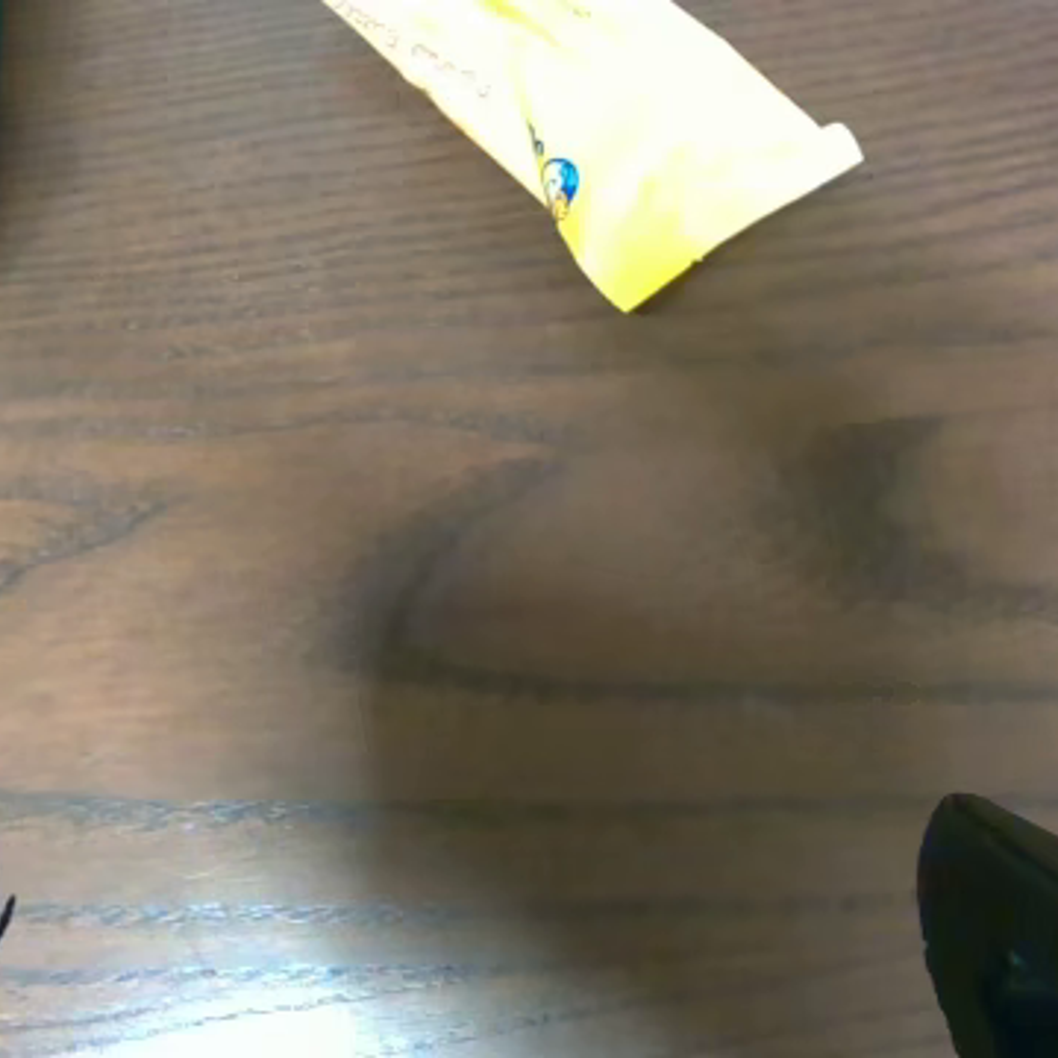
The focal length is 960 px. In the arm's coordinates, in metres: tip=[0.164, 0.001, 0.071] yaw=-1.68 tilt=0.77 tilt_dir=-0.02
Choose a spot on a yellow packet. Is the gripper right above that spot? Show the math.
Yellow packet: pixel (642, 130)
Going straight down, the gripper lands at: (481, 867)
Gap right in the picture ≈ 0.034 m
Gap up in the picture ≈ 0.137 m
Picture right, in the arm's axes = (cos(yaw), sin(yaw)) = (cos(-1.68), sin(-1.68)) = (-0.109, -0.994)
Picture up, in the arm's axes = (-sin(yaw), cos(yaw)) = (0.994, -0.109)
Move = gap right × picture right + gap up × picture up = 0.034 × (-0.109, -0.994) + 0.137 × (0.994, -0.109) = (0.132, -0.049) m
New position = tip + move = (0.164, 0.001) + (0.132, -0.049) = (0.296, -0.048) m
Length of the move = √(0.132² + (-0.049)²) = 0.141 m
Lined up (within 0.02 m)? 0.141 ≥ 0.02, so no
